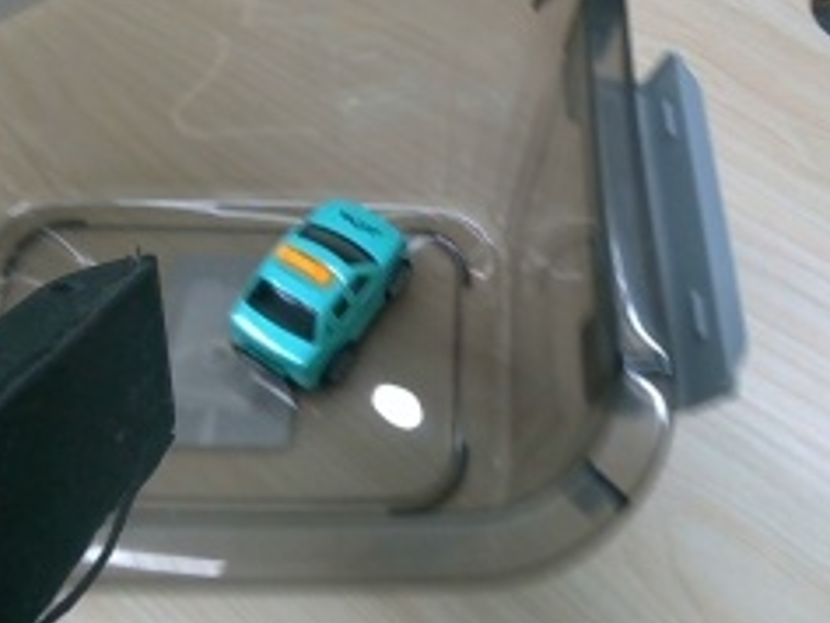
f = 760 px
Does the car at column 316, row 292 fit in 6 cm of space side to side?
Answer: yes
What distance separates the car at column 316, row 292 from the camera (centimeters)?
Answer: 24.8 cm
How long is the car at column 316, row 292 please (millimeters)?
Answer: 65 mm
